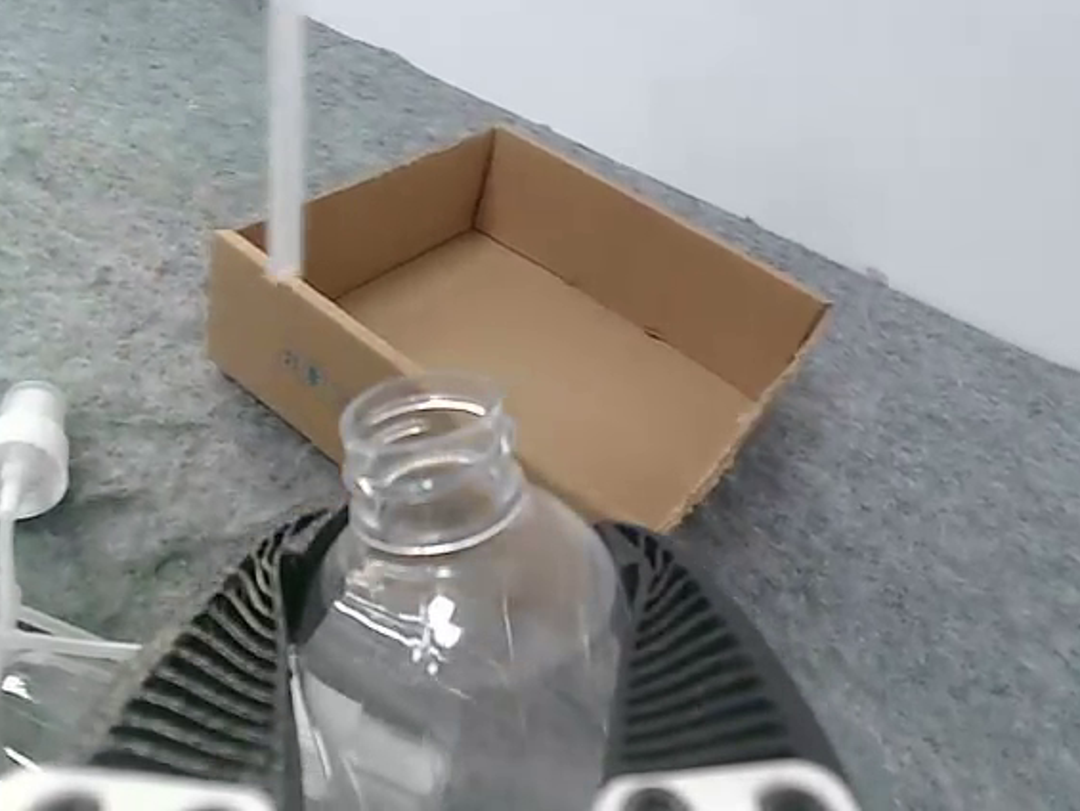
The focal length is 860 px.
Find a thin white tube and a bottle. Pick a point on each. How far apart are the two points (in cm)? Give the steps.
Thin white tube: pixel (289, 79), depth: about 45.9 cm
Bottle: pixel (459, 657), depth: about 10.3 cm
Difference in the image plane: about 21.3 cm
Depth difference = 45.9 - 10.3 = 35.6 cm
Total distance = sqrt(difference in the image plane^2 + depth difference^2) = sqrt(21.3^2 + 35.6^2) = 41.5 cm
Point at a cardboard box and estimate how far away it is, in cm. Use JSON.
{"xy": [637, 343], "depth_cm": 36.4}
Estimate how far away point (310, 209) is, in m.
0.30
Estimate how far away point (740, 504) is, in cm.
30.2
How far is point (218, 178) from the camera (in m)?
0.38
